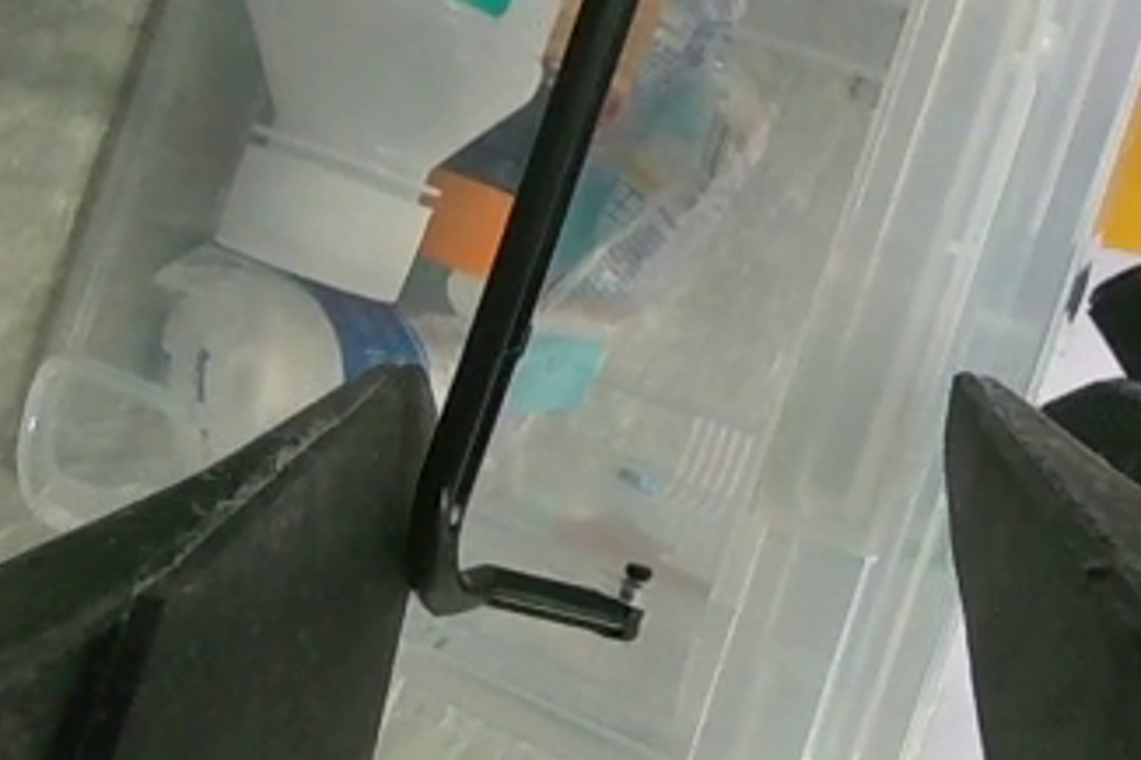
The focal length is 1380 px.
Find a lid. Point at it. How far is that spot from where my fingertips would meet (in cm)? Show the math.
Where the fingertips would meet: at (750, 403), depth ~ 14.9 cm
Lid: at (309, 218), depth ~ 19.9 cm
Forward = object depth - fingertip depth = 19.9 - 14.9 = 5.0 cm
Right of the fingertips ~ -6.4 cm
Down from the fingertips ~ -2.0 cm
Distance = sqrt(forward**2 + right**2 + down**2) = sqrt(5.0**2 + (-6.4)**2 + (-2.0)**2) = 8.4 cm
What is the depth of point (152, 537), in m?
0.093
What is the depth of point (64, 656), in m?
0.071
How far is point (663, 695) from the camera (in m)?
0.165
